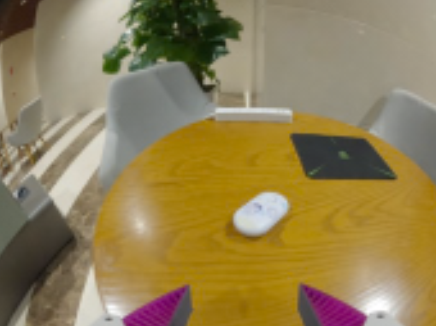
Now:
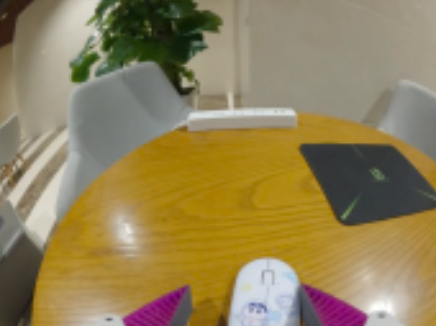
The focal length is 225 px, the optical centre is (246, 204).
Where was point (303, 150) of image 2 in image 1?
[293, 138]
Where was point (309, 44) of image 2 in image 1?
[313, 57]
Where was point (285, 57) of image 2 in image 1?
[294, 67]
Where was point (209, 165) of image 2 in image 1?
[229, 142]
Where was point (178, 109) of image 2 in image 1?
[202, 103]
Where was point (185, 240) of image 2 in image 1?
[214, 178]
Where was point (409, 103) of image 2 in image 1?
[400, 109]
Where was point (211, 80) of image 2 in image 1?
[231, 80]
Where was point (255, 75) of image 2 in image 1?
[268, 81]
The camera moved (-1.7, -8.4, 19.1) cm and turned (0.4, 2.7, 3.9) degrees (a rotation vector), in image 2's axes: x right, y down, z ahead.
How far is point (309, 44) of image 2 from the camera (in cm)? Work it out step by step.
Same point in image 1: (313, 57)
Lens distortion: too large to triangulate
Depth: about 71.4 cm
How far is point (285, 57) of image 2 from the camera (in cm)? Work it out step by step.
Same point in image 1: (294, 67)
Lens distortion: too large to triangulate
Depth: about 75.5 cm
